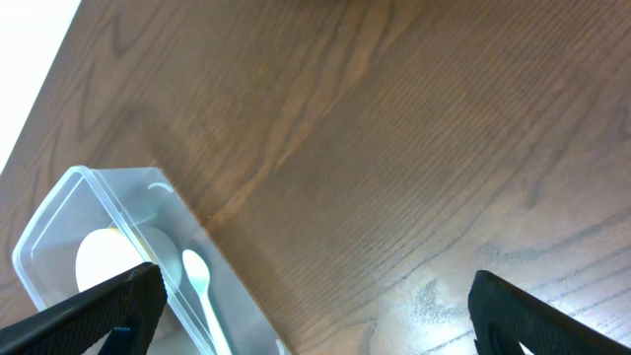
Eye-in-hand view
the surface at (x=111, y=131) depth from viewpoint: 0.421 meters
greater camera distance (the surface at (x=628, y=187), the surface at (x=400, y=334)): the surface at (x=400, y=334)
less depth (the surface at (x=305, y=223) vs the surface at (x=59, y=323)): the surface at (x=59, y=323)
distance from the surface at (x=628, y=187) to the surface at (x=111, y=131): 0.535 meters
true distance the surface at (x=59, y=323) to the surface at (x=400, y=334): 0.305 meters
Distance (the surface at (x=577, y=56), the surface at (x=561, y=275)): 0.168 meters
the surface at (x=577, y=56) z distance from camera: 0.233 meters
